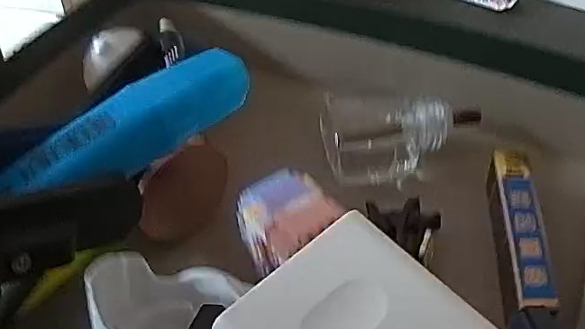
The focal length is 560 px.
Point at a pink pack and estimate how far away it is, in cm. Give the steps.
Position in the image: (287, 219)
Opposite edges: (244, 242), (316, 183)
Size in the image = sqrt((316 - 244)**2 + (242 - 183)**2) = 93 px
Actual size ~ 2.9 cm
Depth = focal length * actual size / size in the image = 560 * 2.9 / 93 = 17.5 cm
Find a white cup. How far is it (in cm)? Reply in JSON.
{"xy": [147, 327], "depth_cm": 12.7}
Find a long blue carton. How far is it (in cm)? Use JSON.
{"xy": [521, 228], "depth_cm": 20.3}
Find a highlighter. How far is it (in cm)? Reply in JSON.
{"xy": [129, 129], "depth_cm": 13.0}
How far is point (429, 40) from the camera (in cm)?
25.2
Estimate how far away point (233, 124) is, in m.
0.271
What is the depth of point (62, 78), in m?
0.256
